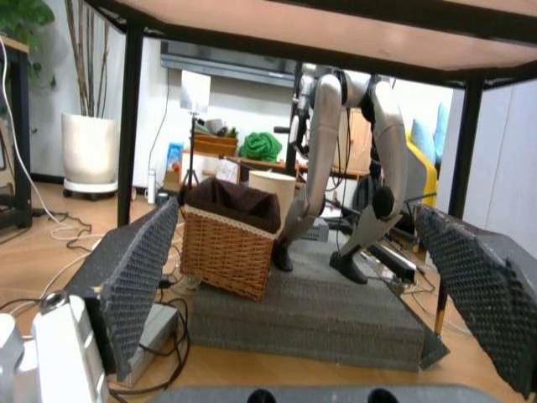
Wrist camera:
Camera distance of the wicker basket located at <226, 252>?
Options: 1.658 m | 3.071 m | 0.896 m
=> 0.896 m
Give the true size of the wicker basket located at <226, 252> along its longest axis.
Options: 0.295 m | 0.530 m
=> 0.295 m
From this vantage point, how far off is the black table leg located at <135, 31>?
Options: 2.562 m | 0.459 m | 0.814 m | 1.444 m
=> 0.814 m
